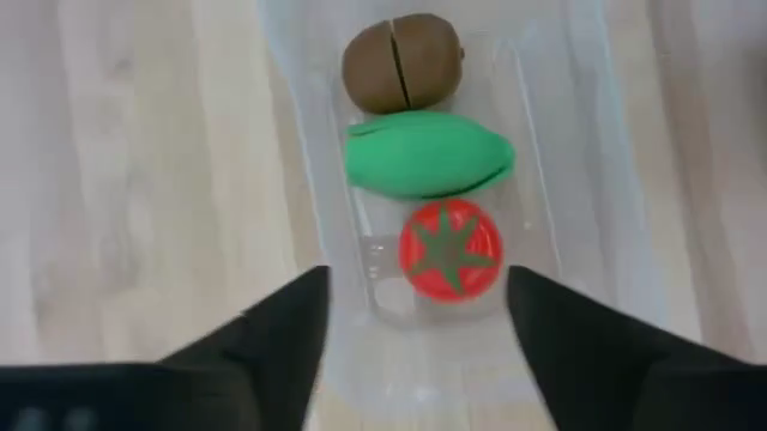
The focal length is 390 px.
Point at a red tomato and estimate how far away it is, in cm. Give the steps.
Pixel: (450, 247)
Endpoints: (399, 250), (501, 250)
Size in pixels = 501 - 399 = 102 px
Real size ≈ 5.2 cm
Depth = focal length * real size / size in pixels = 390 * 5.2 / 102 = 19.9 cm
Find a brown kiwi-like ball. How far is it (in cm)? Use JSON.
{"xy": [402, 62], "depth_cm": 19.4}
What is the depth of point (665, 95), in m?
0.223
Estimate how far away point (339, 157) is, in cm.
24.2
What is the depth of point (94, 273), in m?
0.257
